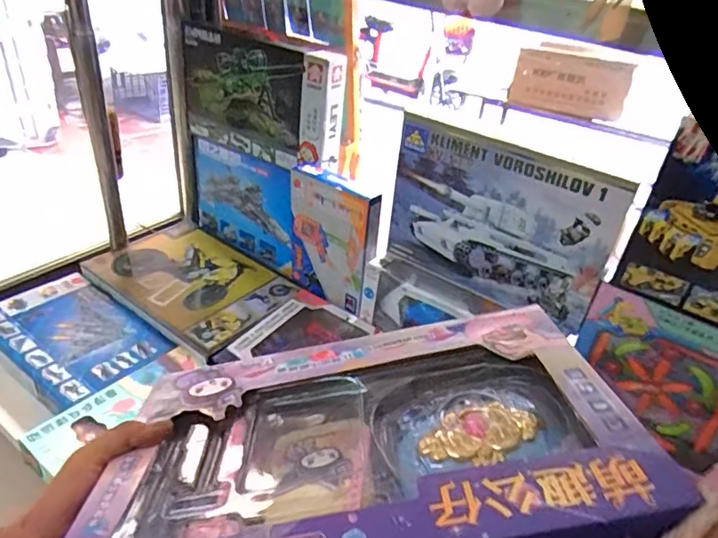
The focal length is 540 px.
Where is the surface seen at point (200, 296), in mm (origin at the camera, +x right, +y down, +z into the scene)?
(-393, 69, 1330)

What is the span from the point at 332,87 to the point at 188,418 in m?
0.971

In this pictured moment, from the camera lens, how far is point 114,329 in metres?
1.236

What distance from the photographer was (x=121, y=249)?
143.2 centimetres

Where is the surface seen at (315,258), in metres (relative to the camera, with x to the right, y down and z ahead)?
(-0.106, -0.025, 1.321)

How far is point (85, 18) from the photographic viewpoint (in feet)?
3.711

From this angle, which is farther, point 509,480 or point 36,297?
point 36,297

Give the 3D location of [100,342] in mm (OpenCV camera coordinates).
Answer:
(-578, 164, 1203)

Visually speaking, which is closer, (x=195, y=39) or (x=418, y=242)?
(x=418, y=242)

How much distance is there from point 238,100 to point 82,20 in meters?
0.369

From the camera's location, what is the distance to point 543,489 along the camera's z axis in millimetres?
276

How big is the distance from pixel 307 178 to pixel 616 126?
5.725 ft

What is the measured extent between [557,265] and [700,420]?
0.395 metres

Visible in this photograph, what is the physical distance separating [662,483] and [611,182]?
2.481 ft

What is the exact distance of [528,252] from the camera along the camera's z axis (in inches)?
41.31

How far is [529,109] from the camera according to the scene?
247.1cm

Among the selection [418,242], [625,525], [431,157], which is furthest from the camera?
[418,242]

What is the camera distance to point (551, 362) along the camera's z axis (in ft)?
1.255

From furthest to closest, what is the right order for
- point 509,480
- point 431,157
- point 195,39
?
point 195,39
point 431,157
point 509,480

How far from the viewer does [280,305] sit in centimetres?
132.8

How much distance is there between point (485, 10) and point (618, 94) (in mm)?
1934

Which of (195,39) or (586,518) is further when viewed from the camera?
(195,39)

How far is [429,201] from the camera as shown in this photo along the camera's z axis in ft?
3.760
